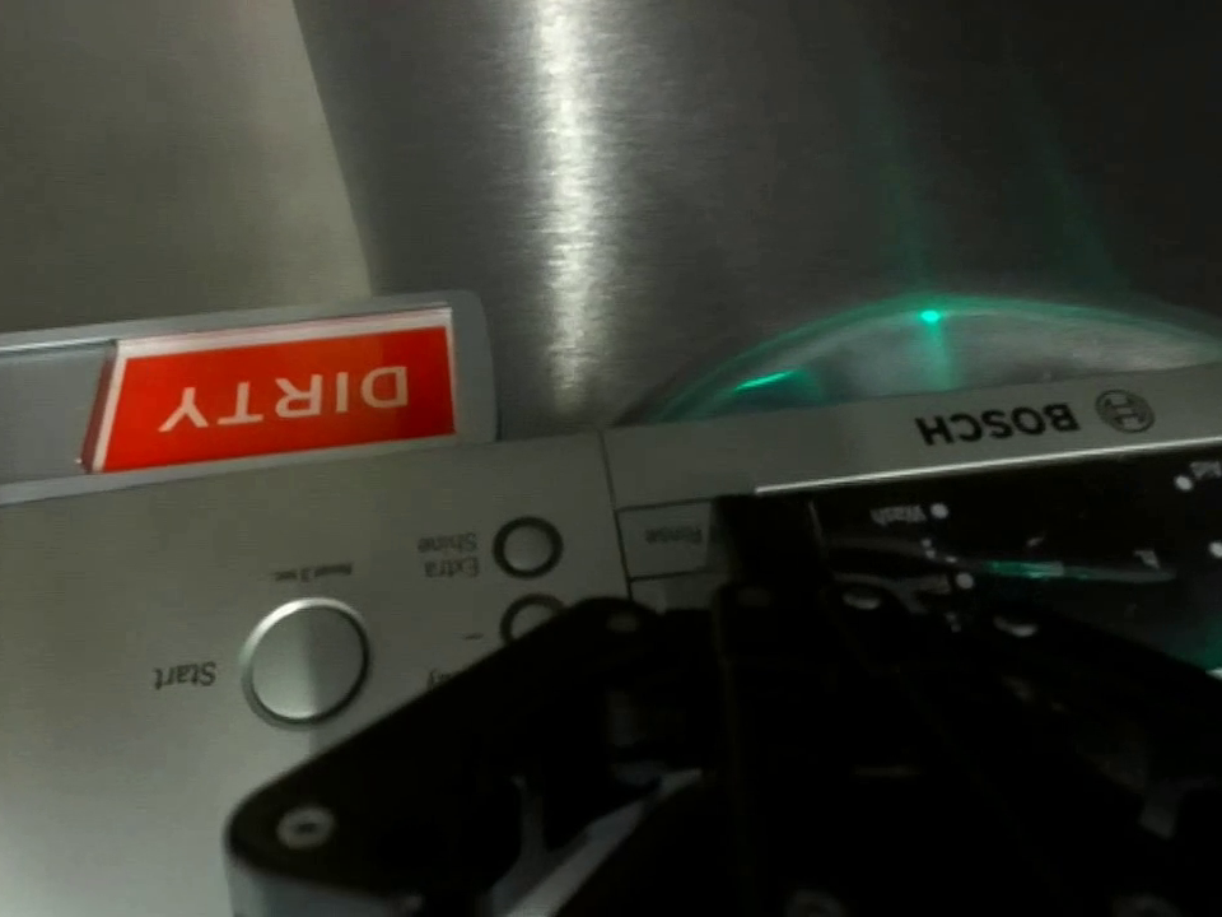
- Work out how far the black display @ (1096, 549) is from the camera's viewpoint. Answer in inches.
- 7.1 in.
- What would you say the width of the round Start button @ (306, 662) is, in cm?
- 2.3 cm.
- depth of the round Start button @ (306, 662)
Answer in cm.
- 16.7 cm.
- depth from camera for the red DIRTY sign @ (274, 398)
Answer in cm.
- 21.2 cm.
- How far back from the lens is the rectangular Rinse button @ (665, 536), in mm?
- 180 mm.
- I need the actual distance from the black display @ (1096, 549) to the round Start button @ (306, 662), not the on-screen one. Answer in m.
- 0.151 m.
